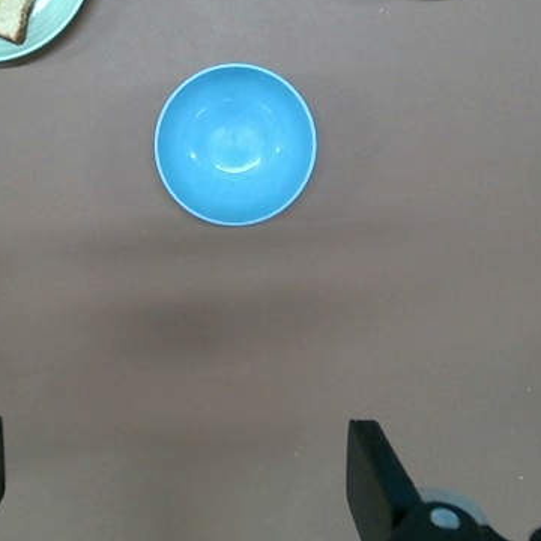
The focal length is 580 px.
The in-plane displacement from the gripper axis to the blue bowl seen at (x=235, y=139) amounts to 0.03 m right and 0.10 m up.
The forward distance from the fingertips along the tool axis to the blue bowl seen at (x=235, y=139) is 0.37 m.
